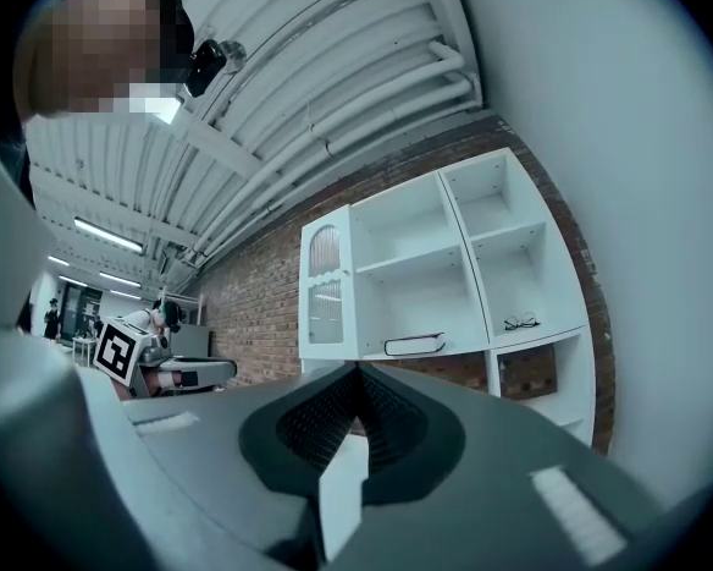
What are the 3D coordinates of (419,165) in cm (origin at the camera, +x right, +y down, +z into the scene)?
(38.4, -73.6, 97.1)

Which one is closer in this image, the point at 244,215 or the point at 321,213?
the point at 321,213

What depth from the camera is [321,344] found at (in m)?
0.693

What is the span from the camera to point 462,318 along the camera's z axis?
0.666 metres

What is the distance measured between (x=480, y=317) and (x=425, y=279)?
351 mm

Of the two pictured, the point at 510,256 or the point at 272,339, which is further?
the point at 272,339

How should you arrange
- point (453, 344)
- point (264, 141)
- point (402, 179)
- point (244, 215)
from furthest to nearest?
point (244, 215) → point (264, 141) → point (402, 179) → point (453, 344)

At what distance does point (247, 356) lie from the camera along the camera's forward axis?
4.999 ft

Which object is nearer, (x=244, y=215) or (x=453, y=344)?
(x=453, y=344)

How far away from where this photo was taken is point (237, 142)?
1204mm

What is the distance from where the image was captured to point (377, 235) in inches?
37.15

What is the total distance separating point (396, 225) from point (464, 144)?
0.691 m

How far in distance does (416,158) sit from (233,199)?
5.038ft

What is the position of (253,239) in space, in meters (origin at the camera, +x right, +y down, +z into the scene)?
(-1.187, -0.522, 1.936)

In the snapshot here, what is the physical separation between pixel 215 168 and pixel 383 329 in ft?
6.983

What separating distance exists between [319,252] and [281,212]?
3.947 feet

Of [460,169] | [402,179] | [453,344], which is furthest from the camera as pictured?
[402,179]

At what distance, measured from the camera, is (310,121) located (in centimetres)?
88.8

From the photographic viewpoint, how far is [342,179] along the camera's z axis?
1.320m

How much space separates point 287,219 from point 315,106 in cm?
97.3

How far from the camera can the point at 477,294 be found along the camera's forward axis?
0.460 m

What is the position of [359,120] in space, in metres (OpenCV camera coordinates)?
(0.010, -1.033, 0.916)

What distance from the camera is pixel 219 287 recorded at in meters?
2.244
